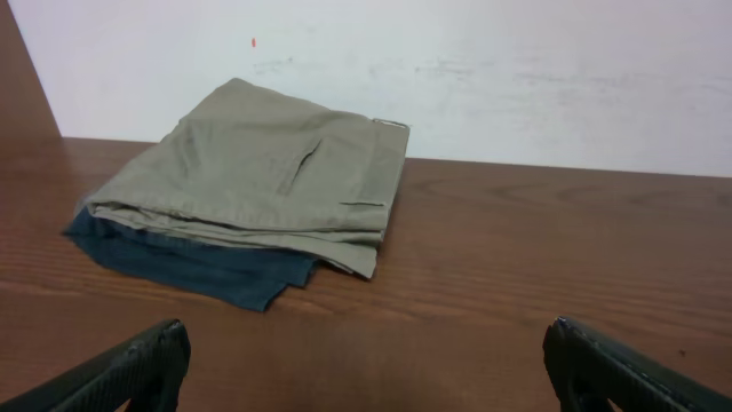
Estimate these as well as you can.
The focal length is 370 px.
### For alignment with the dark cloth at pixel (240, 275), what lateral step should the arm take?
Left 11 centimeters

### How much approach distance remains between the fingertips and the dark cloth at pixel (240, 275)?
20 centimeters

